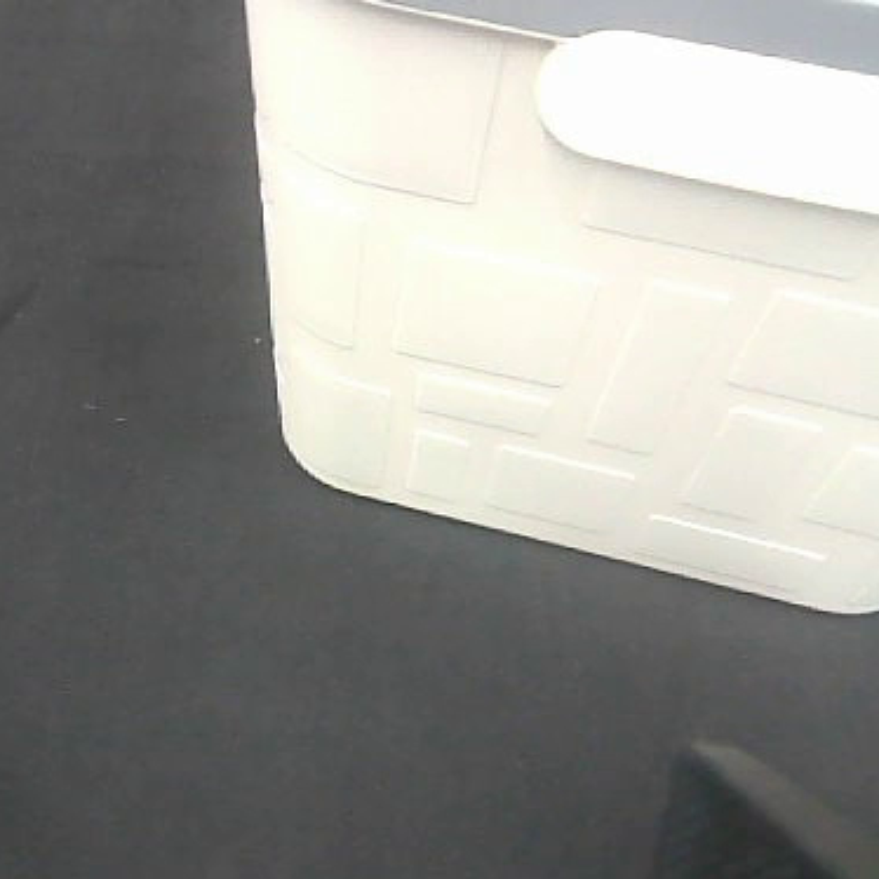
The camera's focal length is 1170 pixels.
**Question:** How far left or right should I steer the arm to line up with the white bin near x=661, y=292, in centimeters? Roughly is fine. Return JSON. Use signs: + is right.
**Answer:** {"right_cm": 9}

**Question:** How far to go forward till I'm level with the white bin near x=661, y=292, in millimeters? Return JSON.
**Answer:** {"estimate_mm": 169}

